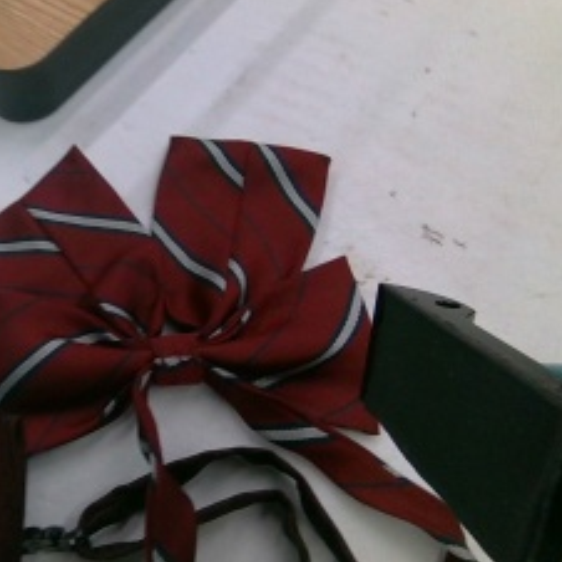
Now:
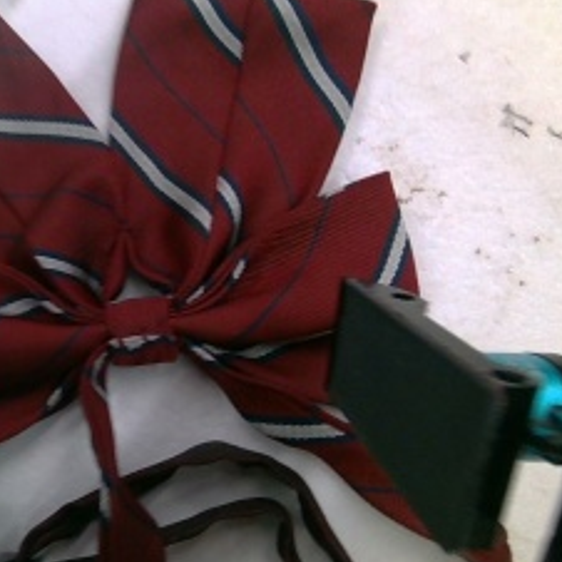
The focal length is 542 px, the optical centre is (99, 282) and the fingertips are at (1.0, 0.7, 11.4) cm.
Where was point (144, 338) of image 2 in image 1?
[179, 359]
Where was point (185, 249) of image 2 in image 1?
[206, 305]
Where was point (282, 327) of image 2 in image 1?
[279, 357]
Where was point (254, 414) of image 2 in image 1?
[258, 423]
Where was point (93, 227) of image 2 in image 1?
[140, 289]
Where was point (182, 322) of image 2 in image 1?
[206, 349]
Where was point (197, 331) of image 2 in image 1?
[217, 356]
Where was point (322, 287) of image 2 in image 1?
[305, 331]
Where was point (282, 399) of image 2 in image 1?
[280, 408]
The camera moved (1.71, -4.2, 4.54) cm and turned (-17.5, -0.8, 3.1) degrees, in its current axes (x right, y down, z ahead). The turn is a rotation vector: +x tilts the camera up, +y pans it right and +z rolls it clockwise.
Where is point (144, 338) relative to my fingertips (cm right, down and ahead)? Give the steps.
Same point in image 1: (179, 359)
Lens distortion: small
With the camera's turn undone = (179, 359) rotated by (17.5, 0.8, -3.1) degrees = (187, 187)
Parallax in y = 187 - 338 = -151 px
Pixels from centre = 187 - 282 = -95 px
Depth = (focal length · move down - pixels from centre · move ahead) / parallax = (542 · (-4.2) - (-95) · 4.54) / (-151) = (-2276.4 - (-431.3)) / (-151) = -1845.1 / (-151) = 12.2 cm
Right of the camera = (x - centre x) · depth / focal length = (144 - 99) · 12.2 / 542 = 1.0 cm
Down from the camera = (y - centre y) · depth / focal length = (338 - 282) · 12.2 / 542 = 1.3 cm
From the fingertips = (right, down, depth) - fingertips = (1.0, 1.3, 12.2) - (1.0, 0.7, 11.4) = (0.0, 0.6, 0.8) cm
Would the fingertips close on that exact spot? maybe
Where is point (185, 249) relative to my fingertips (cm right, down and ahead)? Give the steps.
Same point in image 1: (206, 305)
Lens distortion: small
With the camera's turn undone = (206, 305) rotated by (17.5, 0.8, -3.1) degrees = (214, 130)
Parallax in y = 130 - 249 = -119 px
Pixels from centre = 130 - 282 = -152 px
Depth = (focal length · move down - pixels from centre · move ahead) / parallax = (542 · (-4.2) - (-152) · 4.54) / (-119) = (-2276.4 - (-690.08)) / (-119) = -1586.32 / (-119) = 13.3 cm
Right of the camera = (x - centre x) · depth / focal length = (185 - 99) · 13.3 / 542 = 2.1 cm
Down from the camera = (y - centre y) · depth / focal length = (249 - 282) · 13.3 / 542 = -0.8 cm
From the fingertips = (right, down, depth) - fingertips = (2.1, -0.8, 13.3) - (1.0, 0.7, 11.4) = (1.1, -1.5, 1.9) cm
Would the fingertips close on that exact spot? no
